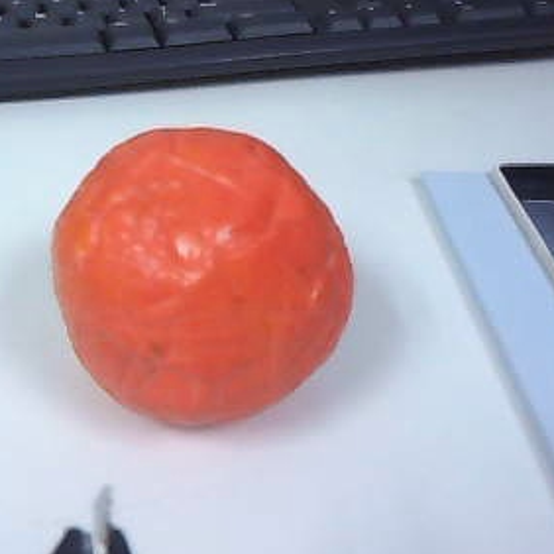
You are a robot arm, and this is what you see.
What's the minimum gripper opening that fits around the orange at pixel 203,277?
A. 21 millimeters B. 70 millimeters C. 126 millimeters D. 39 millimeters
B
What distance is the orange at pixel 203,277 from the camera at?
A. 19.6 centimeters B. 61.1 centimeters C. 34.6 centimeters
A
